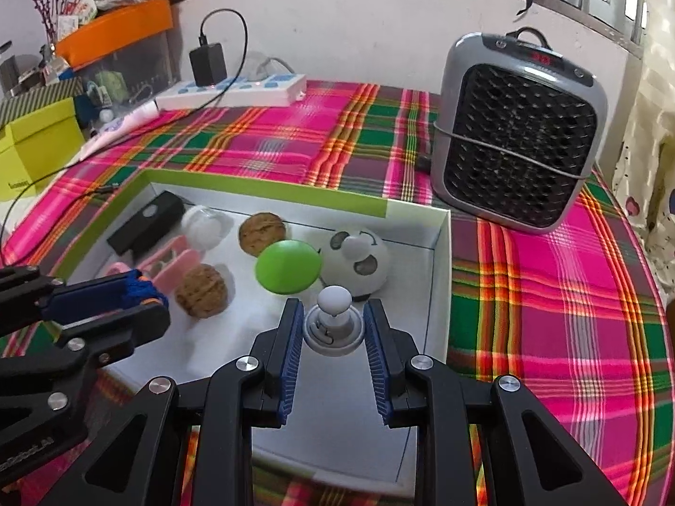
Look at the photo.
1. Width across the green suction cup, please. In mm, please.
32 mm
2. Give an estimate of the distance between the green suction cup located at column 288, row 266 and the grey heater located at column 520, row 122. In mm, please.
159 mm
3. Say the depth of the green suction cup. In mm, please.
142 mm
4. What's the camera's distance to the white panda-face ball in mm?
158 mm
